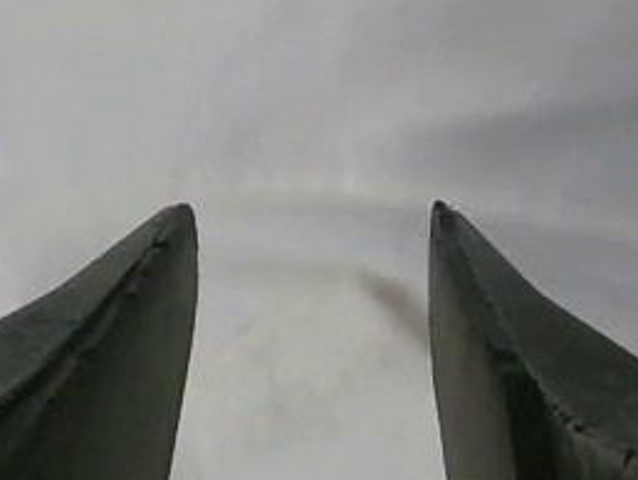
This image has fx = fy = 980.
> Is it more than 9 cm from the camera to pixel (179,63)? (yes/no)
yes
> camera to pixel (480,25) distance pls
18.1 cm
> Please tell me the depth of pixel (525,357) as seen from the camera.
9.1 cm
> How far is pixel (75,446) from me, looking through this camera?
9.0 cm
